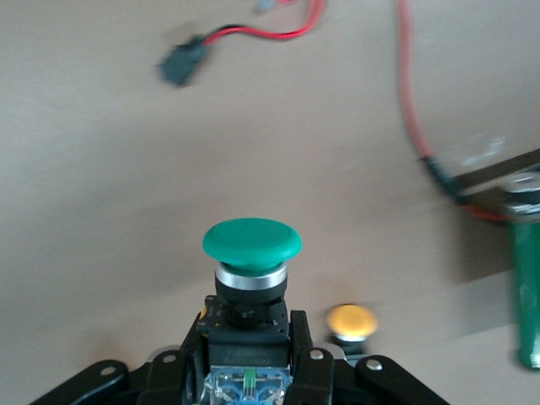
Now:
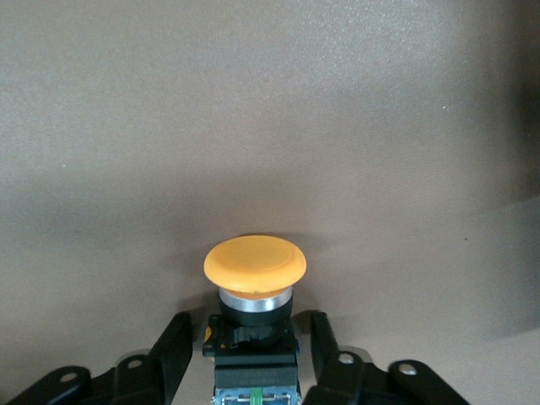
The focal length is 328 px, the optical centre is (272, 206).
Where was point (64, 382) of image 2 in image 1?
on the gripper
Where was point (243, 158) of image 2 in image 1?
[341, 276]
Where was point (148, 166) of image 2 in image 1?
[301, 281]
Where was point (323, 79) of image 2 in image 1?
[375, 246]
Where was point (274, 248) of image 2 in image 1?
[355, 313]
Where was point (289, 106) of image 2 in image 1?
[361, 257]
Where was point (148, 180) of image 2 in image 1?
[301, 287]
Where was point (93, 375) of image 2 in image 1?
on the gripper
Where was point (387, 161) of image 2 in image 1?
[401, 273]
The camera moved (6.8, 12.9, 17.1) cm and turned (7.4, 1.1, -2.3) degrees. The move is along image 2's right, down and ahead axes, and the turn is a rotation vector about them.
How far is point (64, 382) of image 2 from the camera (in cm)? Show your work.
In image 1: it moves with the camera, so can't triangulate
Estimated depth ≈ 10.1 cm
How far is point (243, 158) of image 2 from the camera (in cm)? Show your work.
In image 1: (341, 276)
Lens distortion: small
Corrected for the turn = (341, 276) rotated by (-7.4, -1.1, 2.3) degrees = (333, 324)
Shift in y = 324 - 158 = 166 px
Pixels from centre = 324 - 206 = 118 px
Depth = (focal length × move down - pixels from centre × move ahead) / shift = (328 × 12.9 - 118 × 17.1) / 166 = (4231.2 - 2017.8) / 166 = 2213.4 / 166 = 13.3 cm
